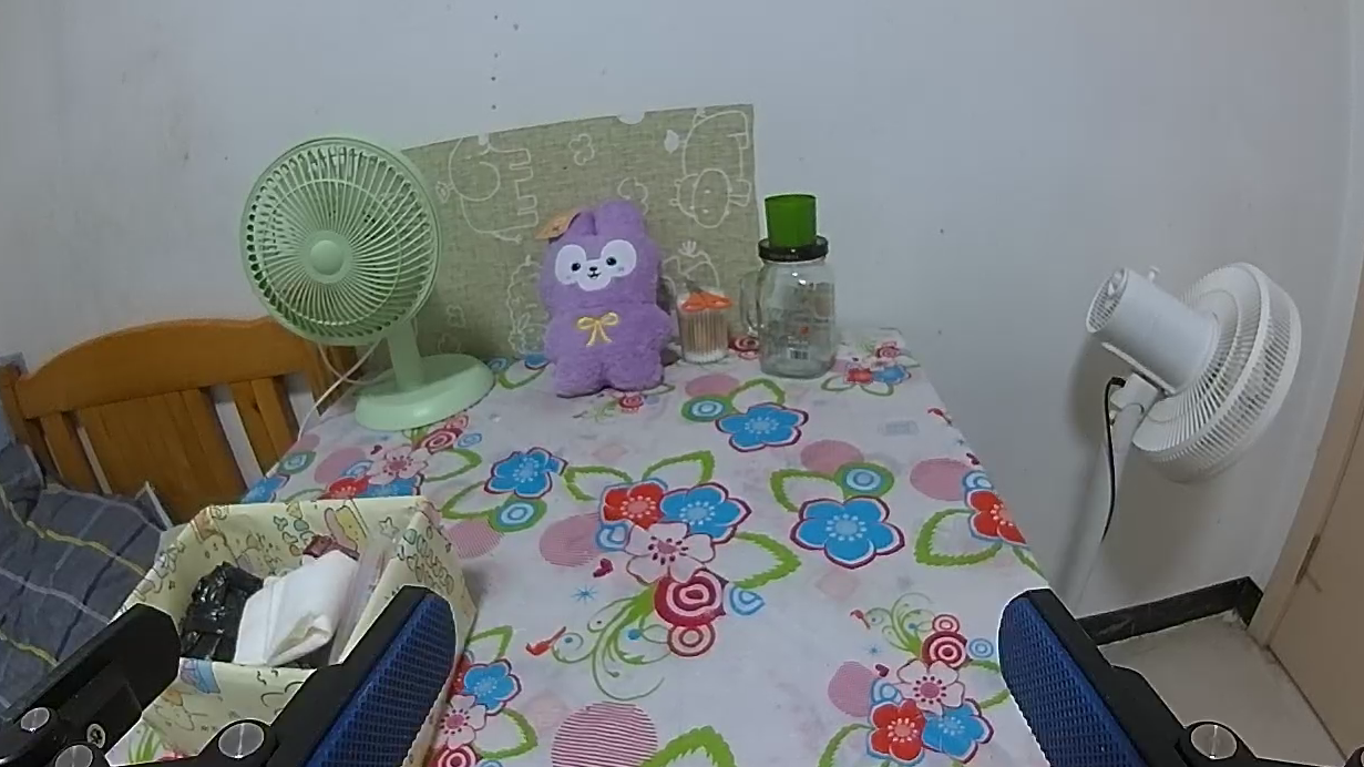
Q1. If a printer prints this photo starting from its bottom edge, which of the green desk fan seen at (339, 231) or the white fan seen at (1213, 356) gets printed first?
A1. The white fan.

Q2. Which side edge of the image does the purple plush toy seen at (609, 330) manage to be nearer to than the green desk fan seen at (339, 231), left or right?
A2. Right.

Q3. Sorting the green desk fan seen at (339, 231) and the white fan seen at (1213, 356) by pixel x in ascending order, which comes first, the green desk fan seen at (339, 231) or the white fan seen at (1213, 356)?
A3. The green desk fan.

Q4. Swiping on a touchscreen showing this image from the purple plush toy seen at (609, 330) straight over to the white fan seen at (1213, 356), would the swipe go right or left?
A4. Right.

